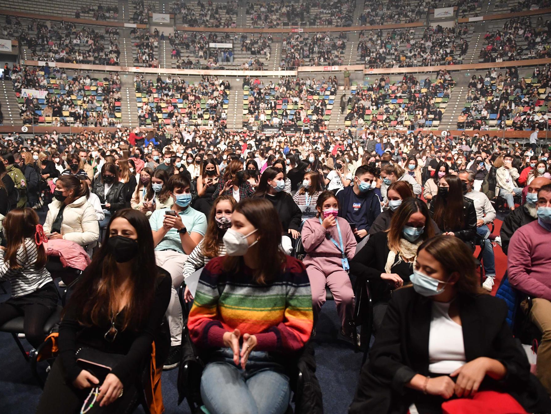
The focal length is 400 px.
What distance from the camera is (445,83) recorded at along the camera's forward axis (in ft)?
77.9

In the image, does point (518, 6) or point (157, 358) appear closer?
point (157, 358)

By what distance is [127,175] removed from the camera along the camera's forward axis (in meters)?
6.84

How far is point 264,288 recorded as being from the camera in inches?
81.6

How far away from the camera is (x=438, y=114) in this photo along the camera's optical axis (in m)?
22.5

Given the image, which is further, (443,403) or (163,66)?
(163,66)

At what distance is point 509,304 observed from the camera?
306 centimetres

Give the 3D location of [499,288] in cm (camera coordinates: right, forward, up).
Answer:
(175, 320, -64)

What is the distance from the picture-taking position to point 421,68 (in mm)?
24906

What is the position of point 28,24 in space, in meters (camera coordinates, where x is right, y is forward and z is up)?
(-16.25, 25.99, 11.99)

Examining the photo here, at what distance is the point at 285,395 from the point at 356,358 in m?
1.79

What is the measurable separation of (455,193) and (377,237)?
1.52 m

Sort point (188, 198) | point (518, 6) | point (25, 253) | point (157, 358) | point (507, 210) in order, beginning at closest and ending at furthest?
point (157, 358) → point (25, 253) → point (188, 198) → point (507, 210) → point (518, 6)

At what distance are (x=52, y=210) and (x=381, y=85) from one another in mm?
23886

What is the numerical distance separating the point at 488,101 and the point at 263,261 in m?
23.2

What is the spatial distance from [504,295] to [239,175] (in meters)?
3.43

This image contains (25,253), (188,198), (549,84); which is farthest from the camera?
(549,84)

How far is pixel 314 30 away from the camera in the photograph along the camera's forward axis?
99.3 ft

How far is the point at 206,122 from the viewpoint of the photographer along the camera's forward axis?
80.6ft

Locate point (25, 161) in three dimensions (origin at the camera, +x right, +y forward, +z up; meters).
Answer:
(-6.57, 10.40, 1.20)

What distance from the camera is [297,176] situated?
27.5ft

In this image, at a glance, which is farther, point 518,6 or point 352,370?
point 518,6

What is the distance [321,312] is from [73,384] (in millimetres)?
2965
